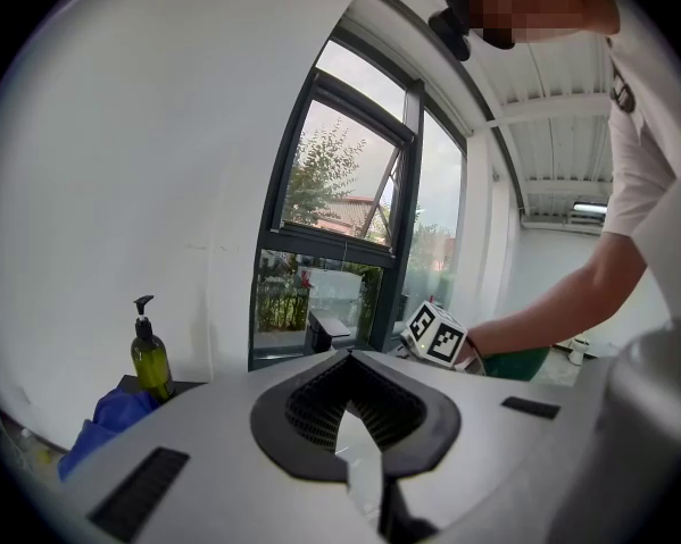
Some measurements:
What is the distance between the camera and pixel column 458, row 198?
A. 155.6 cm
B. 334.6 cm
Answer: A
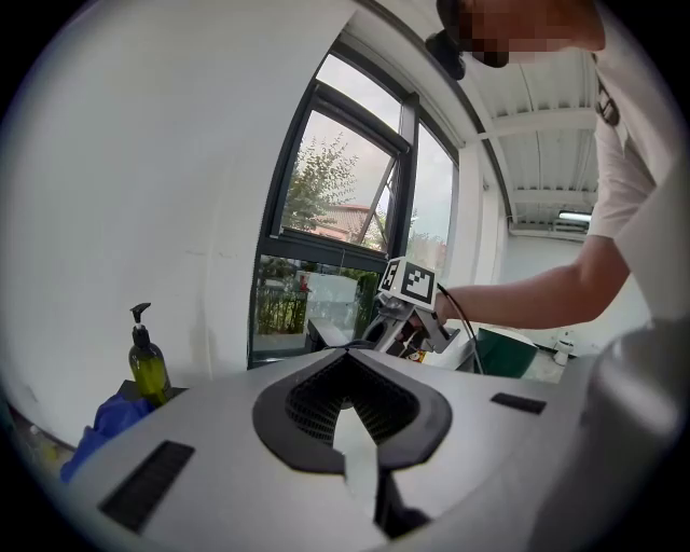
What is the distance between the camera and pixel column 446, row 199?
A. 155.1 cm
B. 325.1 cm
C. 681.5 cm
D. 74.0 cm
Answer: A
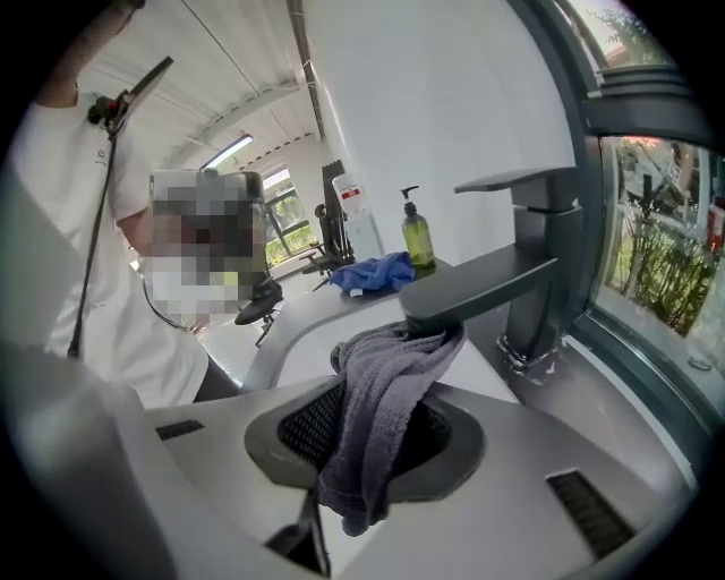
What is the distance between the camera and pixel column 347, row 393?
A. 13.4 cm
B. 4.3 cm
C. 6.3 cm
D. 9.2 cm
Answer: D
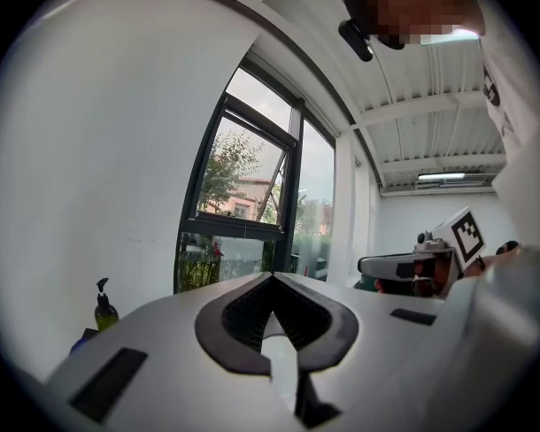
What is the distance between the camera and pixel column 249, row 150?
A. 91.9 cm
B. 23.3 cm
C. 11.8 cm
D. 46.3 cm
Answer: A
